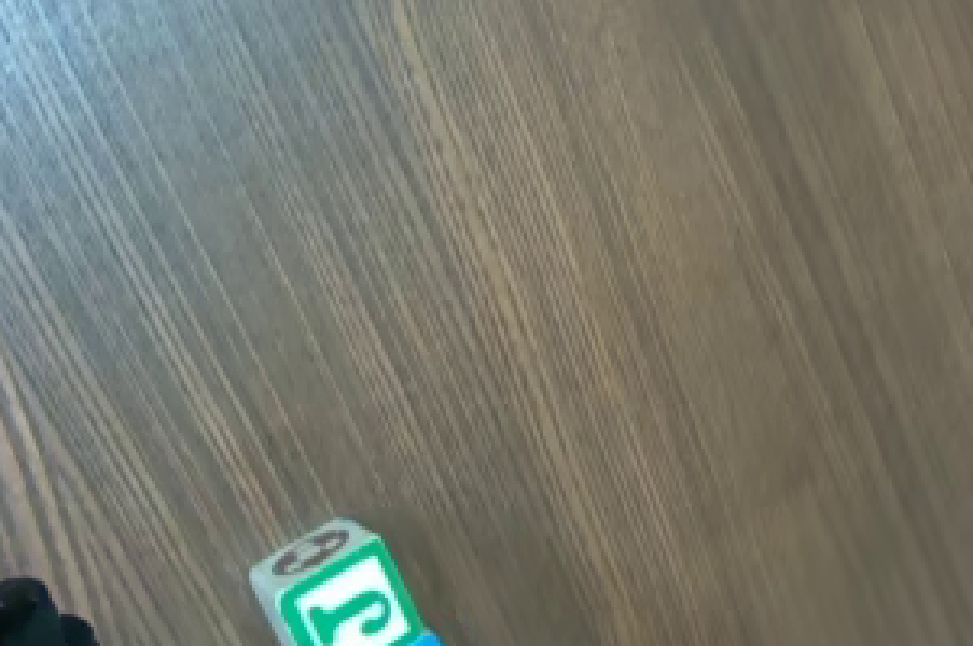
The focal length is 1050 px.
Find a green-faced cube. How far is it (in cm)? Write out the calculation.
Pixel: (331, 589)
Endpoints: (279, 638), (396, 571)
Apparent span = sqrt((396 - 279)^2 + (638 - 571)^2) = 135 px
True span ≈ 3.2 cm
Distance from the camera = focal length * true span / apparent span = 1050 * 3.2 / 135 = 24.9 cm
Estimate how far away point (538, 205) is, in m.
0.326
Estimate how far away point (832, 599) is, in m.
0.378
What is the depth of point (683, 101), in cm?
35.6
